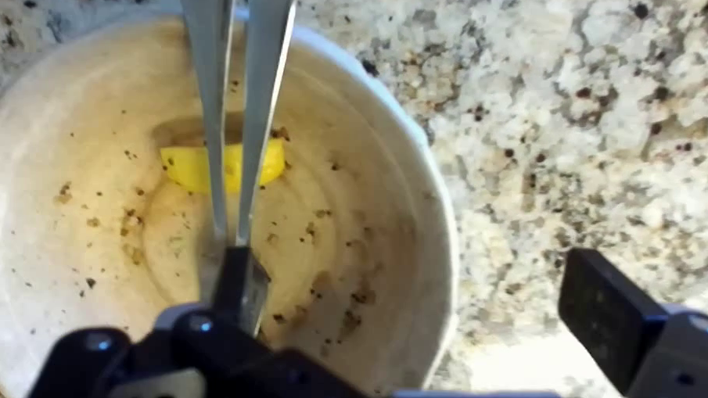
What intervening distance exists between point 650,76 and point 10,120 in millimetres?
269

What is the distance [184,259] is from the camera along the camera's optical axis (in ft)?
0.91

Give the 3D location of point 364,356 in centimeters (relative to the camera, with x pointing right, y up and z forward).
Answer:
(0.4, -6.9, 25.1)

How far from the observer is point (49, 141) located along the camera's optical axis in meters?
0.22

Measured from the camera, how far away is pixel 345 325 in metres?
0.27

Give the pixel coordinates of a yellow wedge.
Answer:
(188, 168)

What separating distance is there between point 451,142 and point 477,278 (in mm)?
69

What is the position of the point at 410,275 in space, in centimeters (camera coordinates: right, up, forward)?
(2.4, -3.3, 25.1)

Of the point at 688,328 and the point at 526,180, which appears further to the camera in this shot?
the point at 526,180

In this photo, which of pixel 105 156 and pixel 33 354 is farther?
pixel 105 156

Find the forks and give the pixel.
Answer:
[268, 49]

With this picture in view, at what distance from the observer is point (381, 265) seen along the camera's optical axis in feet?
0.88

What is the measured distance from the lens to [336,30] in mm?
264

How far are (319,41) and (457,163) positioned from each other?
9.5 cm

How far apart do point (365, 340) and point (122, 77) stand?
153mm

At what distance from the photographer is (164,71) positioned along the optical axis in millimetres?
234

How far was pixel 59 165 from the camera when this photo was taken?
0.23m

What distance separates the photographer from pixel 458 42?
266 millimetres

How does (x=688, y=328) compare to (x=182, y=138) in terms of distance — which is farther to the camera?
(x=182, y=138)
